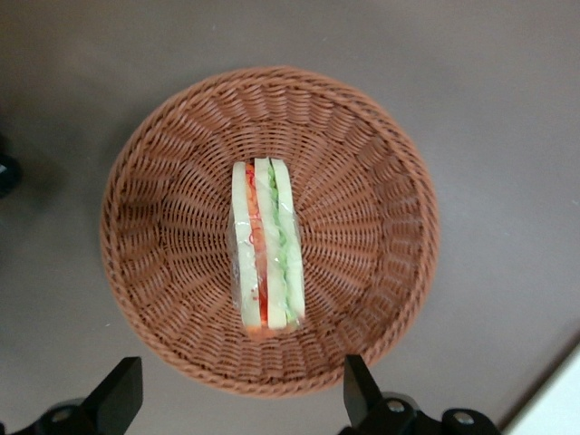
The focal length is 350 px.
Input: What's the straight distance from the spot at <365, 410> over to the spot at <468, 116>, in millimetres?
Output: 320 mm.
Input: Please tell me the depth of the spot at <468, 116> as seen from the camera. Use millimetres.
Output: 342 mm.
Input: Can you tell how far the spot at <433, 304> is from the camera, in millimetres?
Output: 377 mm.
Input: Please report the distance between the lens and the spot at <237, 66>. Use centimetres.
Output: 32.7 cm.
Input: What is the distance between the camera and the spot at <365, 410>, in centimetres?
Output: 11.1 cm.
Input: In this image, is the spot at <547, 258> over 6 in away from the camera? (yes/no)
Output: Yes.
